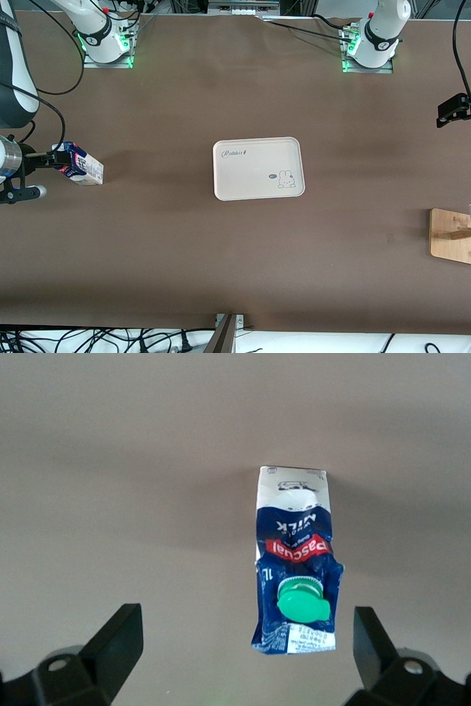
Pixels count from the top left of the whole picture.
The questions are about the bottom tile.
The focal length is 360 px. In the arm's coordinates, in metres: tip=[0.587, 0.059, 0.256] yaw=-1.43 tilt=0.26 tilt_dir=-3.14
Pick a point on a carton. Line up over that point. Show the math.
Carton: at (294, 563)
Where the gripper would land: (271, 453)
Offset right in the picture ≈ 0.023 m
Offset up in the picture ≈ -0.030 m
Picture right, in the arm's axes = (cos(yaw), sin(yaw)) = (cos(-1.43), sin(-1.43)) = (0.140, -0.990)
Picture up, in the arm's axes = (-sin(yaw), cos(yaw)) = (0.990, 0.140)
Move = offset right · picture right + offset up · picture up = 0.023 · (0.140, -0.990) + (-0.030) · (0.990, 0.140) = (-0.026, -0.027) m
Target = tip + move = (0.587, 0.059) + (-0.026, -0.027) = (0.561, 0.032) m
Length of the move = √((-0.026)² + (-0.027)²) = 0.037 m
Lined up before moving (within 0.02 m)? 0.037 ≥ 0.02, so no
